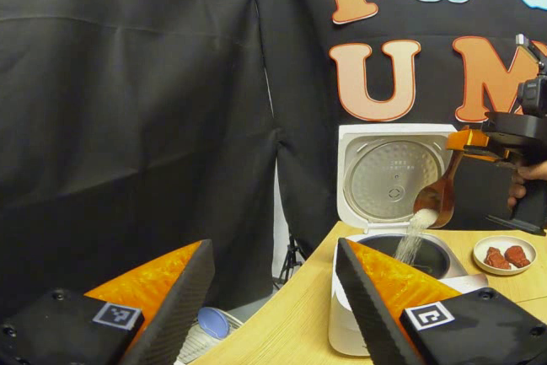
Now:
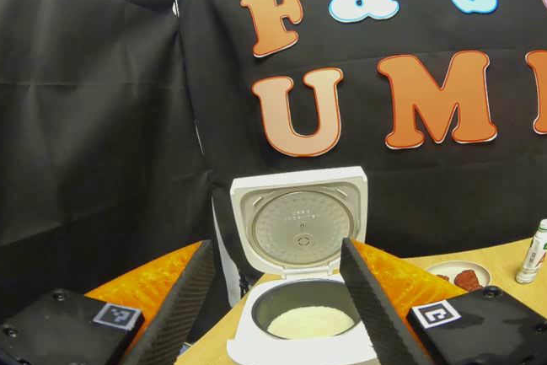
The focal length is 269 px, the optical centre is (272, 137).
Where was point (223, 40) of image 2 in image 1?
[299, 6]
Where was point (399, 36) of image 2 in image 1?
[472, 19]
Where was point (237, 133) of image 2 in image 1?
[308, 95]
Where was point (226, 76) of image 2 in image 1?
[301, 39]
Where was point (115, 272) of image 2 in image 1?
[179, 226]
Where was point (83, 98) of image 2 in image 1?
[169, 46]
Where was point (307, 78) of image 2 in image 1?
[386, 47]
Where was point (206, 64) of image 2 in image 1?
[283, 28]
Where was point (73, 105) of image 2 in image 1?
[159, 52]
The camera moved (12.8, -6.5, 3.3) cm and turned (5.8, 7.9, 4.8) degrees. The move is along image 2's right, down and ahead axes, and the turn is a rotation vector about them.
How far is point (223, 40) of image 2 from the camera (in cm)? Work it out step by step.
In image 1: (299, 6)
Lens distortion: too large to triangulate
Depth by eye ≈ 102.6 cm
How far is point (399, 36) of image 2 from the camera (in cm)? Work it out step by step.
In image 1: (472, 19)
Lens distortion: too large to triangulate
Depth by eye ≈ 70.4 cm
